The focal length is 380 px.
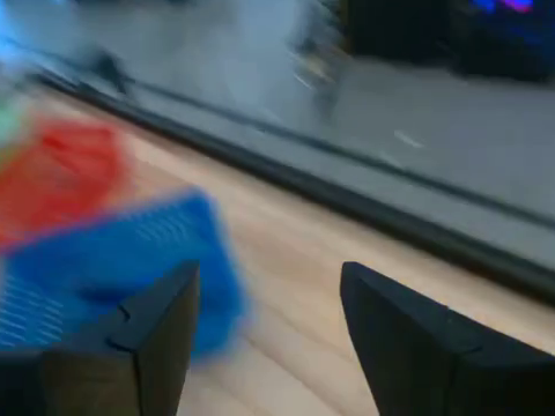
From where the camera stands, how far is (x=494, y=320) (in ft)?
0.82

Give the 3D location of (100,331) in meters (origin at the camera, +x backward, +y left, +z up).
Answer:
(-0.062, 0.031, -0.021)

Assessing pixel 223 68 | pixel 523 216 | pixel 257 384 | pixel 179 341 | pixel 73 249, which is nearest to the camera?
pixel 179 341

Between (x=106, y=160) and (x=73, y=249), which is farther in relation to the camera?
(x=106, y=160)

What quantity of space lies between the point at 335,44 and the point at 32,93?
223.2cm

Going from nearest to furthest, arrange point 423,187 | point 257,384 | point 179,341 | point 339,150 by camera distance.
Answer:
point 179,341, point 257,384, point 423,187, point 339,150

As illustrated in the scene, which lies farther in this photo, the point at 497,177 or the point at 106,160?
the point at 497,177

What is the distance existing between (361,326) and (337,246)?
0.689ft

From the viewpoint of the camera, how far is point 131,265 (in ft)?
0.95

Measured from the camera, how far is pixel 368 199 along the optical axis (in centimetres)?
31.4

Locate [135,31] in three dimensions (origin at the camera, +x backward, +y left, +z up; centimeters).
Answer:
(-316.4, 124.0, 154.3)

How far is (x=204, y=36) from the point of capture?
115.58 inches

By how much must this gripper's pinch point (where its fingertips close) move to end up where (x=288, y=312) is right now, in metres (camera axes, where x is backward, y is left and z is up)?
(-0.154, -0.007, -0.054)

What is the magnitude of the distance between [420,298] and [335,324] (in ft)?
0.60

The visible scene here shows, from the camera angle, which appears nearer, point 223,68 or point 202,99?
point 202,99

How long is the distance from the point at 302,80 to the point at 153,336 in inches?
92.08

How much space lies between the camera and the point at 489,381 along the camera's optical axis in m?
0.05

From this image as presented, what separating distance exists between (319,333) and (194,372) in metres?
0.09

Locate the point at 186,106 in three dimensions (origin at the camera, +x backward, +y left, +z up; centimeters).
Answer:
(-218.4, 54.1, 60.0)

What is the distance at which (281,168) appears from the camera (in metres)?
0.35

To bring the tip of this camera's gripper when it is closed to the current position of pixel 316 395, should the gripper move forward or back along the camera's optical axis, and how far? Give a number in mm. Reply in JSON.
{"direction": "forward", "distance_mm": 114}

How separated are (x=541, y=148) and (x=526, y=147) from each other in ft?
0.17

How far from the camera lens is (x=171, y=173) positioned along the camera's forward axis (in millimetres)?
387

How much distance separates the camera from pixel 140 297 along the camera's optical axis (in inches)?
3.00

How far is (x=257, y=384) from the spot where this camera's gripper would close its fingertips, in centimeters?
15.1

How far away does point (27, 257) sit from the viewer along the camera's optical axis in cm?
25.4

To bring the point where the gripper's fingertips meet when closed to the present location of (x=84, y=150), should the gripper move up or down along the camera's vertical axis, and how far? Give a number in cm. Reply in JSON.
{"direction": "up", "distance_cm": 8.1}
